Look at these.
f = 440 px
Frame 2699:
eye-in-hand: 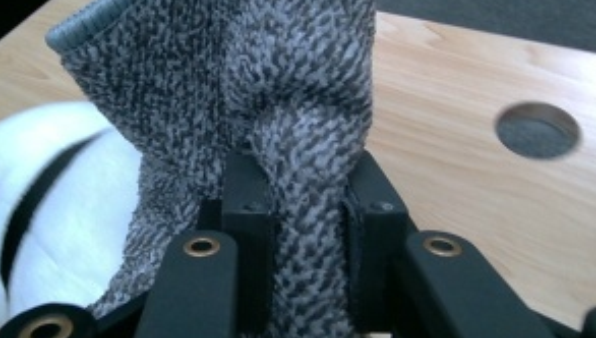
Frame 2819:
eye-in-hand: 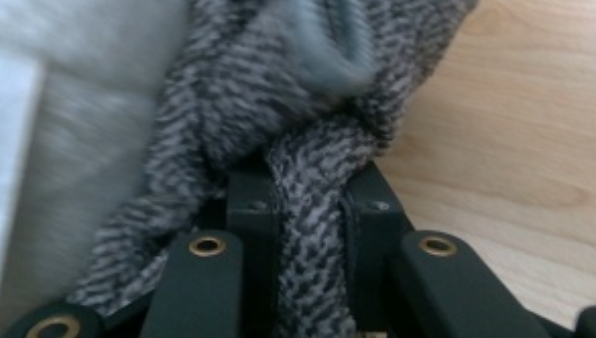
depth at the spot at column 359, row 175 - 0.09 m
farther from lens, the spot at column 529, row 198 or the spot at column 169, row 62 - The spot at column 529, row 198
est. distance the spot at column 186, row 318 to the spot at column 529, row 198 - 0.12 m
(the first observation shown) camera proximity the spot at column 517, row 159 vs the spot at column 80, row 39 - The spot at column 80, row 39
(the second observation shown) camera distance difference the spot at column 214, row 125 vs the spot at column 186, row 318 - 0.03 m
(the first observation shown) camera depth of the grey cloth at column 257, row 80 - 0.08 m
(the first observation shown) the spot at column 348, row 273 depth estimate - 0.08 m
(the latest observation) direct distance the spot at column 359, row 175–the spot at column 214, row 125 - 0.03 m
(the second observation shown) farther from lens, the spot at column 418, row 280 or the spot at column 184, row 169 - The spot at column 184, row 169
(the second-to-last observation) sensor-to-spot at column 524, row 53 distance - 0.35 m
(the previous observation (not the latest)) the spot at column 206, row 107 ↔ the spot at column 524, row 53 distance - 0.33 m
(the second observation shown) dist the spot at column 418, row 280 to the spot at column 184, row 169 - 0.05 m
